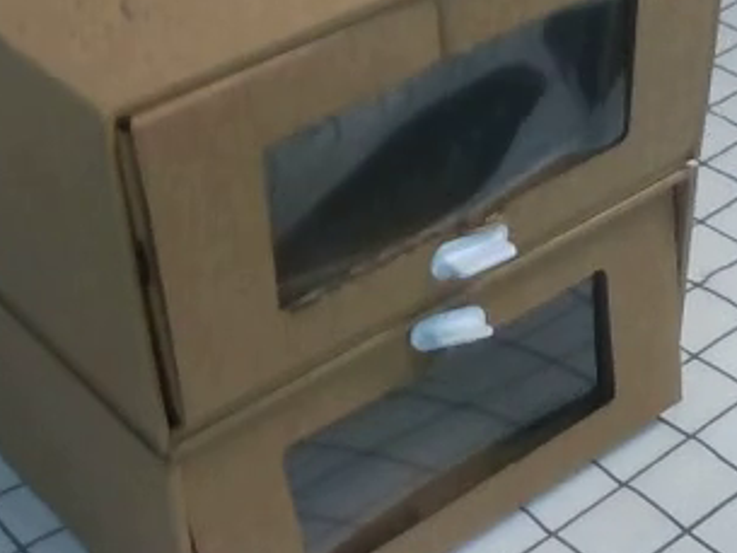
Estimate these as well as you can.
The point at [30, 18] sits 18.1 inches from the camera.
The point at [416, 126] appears at a camera distance of 19.9 inches.
In this image, the depth of the point at [310, 129] is roughly 18.6 inches.
Looking through the camera, the point at [61, 30] is about 17.9 inches away.
The vector from the point at [411, 97] to the point at [30, 18] has a length of 5.0 inches.
The z-distance from the camera to the point at [387, 440] is 23.2 inches.
